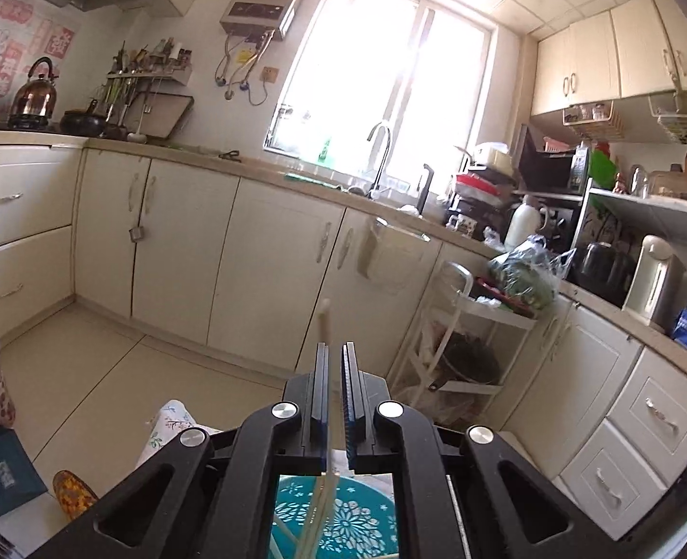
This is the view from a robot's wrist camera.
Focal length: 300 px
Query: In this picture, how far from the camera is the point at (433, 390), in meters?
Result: about 0.806 meters
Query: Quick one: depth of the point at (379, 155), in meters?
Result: about 1.454 meters
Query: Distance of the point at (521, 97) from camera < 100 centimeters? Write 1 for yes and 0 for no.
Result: 0
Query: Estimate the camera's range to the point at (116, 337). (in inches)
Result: about 38.1 inches
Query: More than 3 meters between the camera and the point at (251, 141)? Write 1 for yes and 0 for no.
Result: 0
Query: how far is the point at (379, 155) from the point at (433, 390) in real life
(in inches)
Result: about 46.5 inches
